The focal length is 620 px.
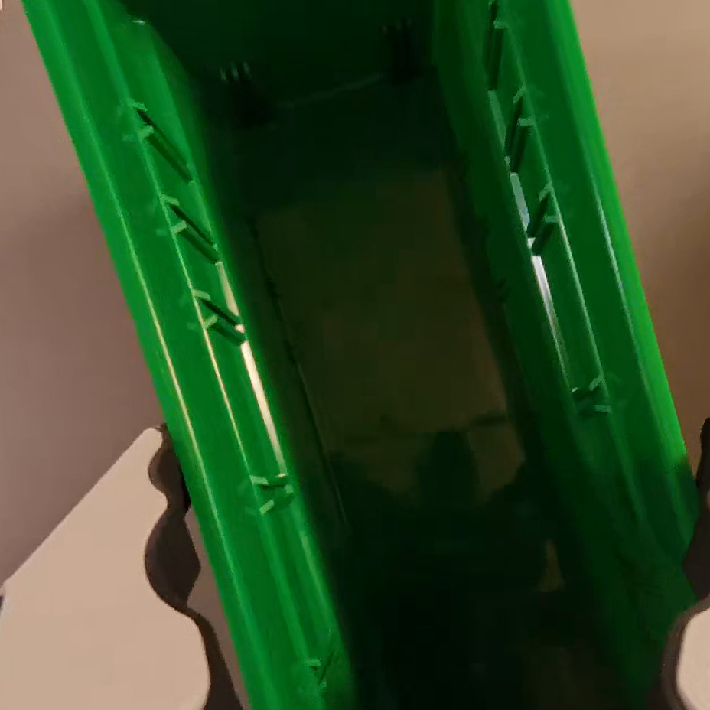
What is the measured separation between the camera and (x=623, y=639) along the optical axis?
0.156 m

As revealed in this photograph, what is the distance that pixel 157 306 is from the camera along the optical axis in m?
0.134

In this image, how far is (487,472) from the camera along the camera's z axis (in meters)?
0.204

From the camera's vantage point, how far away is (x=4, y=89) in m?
0.269

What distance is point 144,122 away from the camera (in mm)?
157

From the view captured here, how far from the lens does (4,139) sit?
266 mm

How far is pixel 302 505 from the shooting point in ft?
0.542

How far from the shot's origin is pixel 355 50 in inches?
8.67

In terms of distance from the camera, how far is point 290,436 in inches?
7.07
